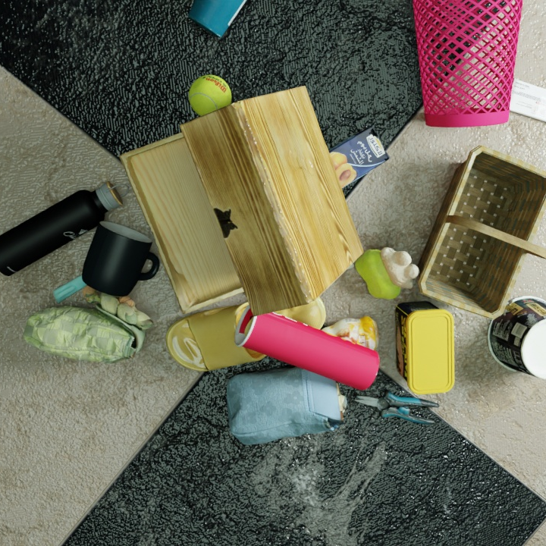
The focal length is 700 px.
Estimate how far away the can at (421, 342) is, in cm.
115.0
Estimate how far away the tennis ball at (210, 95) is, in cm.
107.3
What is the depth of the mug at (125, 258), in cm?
108.7
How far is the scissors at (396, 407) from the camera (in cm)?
120.9
